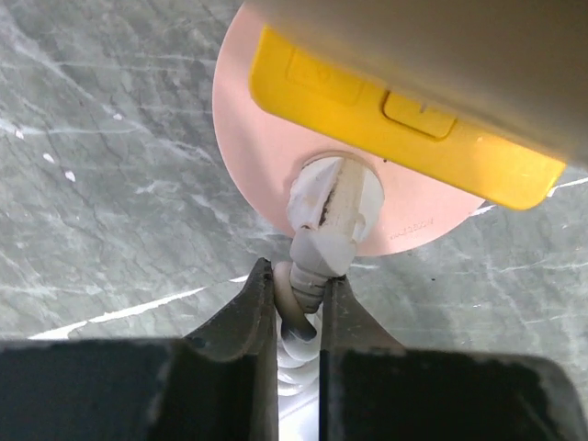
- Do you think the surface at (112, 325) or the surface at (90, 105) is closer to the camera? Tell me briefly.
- I'd say the surface at (90, 105).
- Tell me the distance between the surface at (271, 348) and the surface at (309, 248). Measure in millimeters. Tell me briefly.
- Just about 48 mm.
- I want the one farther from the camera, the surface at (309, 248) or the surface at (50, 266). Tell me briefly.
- the surface at (50, 266)
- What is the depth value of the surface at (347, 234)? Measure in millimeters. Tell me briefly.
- It's about 121 mm away.
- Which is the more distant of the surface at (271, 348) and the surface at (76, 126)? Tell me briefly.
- I think the surface at (76, 126).
